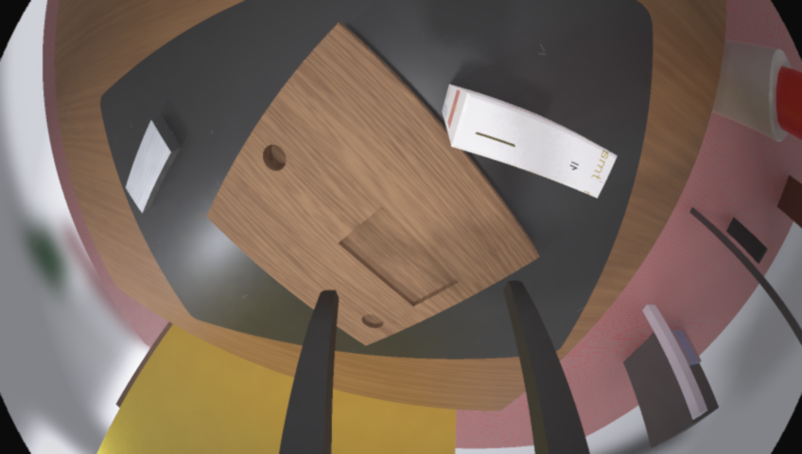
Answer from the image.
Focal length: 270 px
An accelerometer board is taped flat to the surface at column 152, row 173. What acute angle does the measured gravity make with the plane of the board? 89°.
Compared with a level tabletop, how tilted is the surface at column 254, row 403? 90°.
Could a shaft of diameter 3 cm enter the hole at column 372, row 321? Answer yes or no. No.
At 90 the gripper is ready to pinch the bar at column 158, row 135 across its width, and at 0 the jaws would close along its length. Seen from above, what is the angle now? 31°.
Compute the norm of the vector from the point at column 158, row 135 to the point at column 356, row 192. 16 cm.
